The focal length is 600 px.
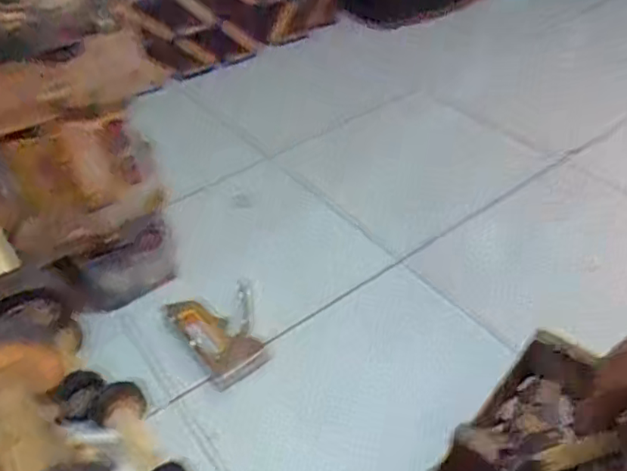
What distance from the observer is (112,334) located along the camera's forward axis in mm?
873

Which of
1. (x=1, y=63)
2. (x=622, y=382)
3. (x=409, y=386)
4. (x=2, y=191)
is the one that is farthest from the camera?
(x=409, y=386)

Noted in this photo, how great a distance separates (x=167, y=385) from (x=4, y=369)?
0.503m

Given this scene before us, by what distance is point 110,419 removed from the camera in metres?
0.621

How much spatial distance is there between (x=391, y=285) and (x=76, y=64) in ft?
1.667

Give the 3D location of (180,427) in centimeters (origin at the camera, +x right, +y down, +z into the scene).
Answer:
(-16.6, 24.0, 76.2)

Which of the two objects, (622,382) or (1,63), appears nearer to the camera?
(622,382)

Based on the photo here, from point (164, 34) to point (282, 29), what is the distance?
1.739 ft

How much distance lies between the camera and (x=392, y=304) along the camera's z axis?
87.2 cm

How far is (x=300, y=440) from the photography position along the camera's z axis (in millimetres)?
773

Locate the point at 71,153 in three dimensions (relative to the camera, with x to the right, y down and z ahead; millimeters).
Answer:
(-293, -100, 745)

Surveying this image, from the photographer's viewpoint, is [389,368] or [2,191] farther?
[389,368]

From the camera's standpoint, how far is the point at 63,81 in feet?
2.221

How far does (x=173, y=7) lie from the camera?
1.298 m

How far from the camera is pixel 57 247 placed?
0.809 m

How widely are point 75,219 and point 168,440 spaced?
0.307 m

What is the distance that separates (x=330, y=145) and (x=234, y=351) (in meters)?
0.517

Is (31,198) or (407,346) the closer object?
(31,198)

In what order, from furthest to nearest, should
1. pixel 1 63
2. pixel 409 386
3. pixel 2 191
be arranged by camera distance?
pixel 409 386, pixel 2 191, pixel 1 63

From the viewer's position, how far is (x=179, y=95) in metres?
1.339

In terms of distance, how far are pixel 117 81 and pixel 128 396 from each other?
36.7 centimetres

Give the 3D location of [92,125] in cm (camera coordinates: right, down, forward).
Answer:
(-26.3, -13.1, 73.2)

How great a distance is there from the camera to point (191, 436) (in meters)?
0.751
